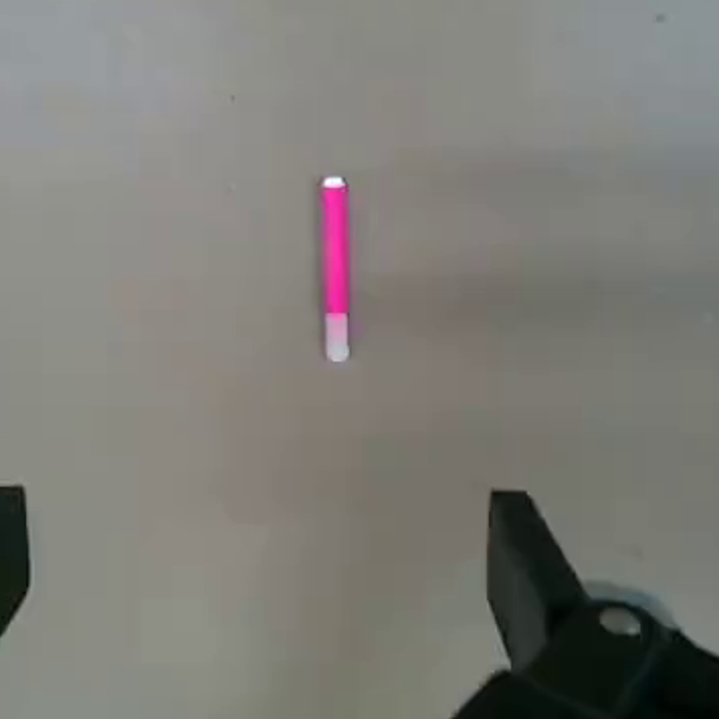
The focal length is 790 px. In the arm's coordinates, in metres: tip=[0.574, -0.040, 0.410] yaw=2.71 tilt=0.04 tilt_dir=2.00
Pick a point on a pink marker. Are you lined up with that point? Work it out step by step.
Pink marker: at (334, 186)
Going straight down, the gripper lands at: (286, 231)
Gap right in the image: about 0.034 m
Gap up in the image: about 0.032 m
Image right, in the arm's axes = (cos(yaw), sin(yaw)) = (cos(2.71), sin(2.71)) = (-0.908, 0.418)
Image up, in the arm's axes = (-sin(yaw), cos(yaw)) = (-0.418, -0.908)
Move = gap right * image right + gap up * image up = 0.034 * (-0.908, 0.418) + 0.032 * (-0.418, -0.908) = (-0.044, -0.015) m
Target = tip + move = (0.574, -0.040) + (-0.044, -0.015) = (0.530, -0.055) m
Distance to move = sqrt((-0.044)^2 + (-0.015)^2) = 0.046 m
Lined up (within 0.02 m)? 0.046 >= 0.02, so no
